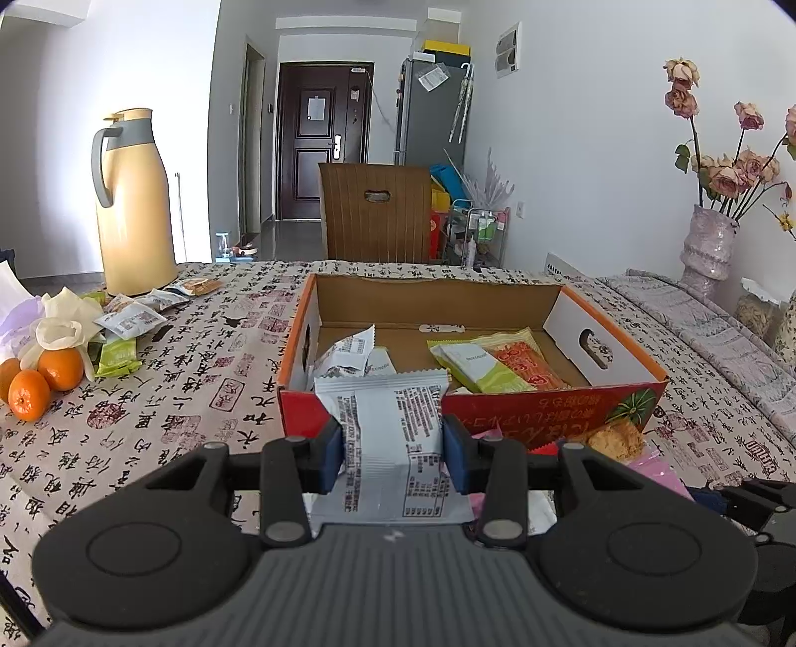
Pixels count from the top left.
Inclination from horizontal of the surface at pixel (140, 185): 84 degrees
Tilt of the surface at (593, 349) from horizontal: 78 degrees
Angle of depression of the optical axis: 27 degrees
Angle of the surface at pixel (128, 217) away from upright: 1 degree
